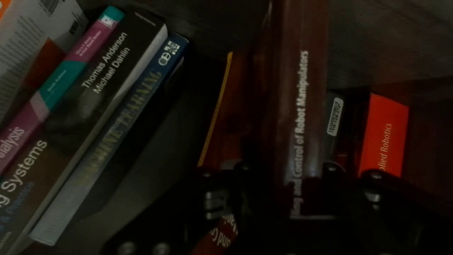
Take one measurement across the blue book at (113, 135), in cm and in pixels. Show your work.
True span ≈ 22.2 cm
Edge pixels: (39, 241), (183, 37)
Span in the image = sqrt((183 - 39)^2 + (241 - 37)^2) = 250 px
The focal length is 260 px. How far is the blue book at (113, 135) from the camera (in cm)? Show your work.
Distance = focal length * true span / span in the image = 260 * 22.2 / 250 = 23.1 cm
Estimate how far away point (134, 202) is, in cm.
38.9
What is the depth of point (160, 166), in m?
0.400
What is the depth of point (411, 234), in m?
0.106
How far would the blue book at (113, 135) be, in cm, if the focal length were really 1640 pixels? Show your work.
Distance = focal length * true span / span in the image = 1640 * 22.2 / 250 = 145.6 cm
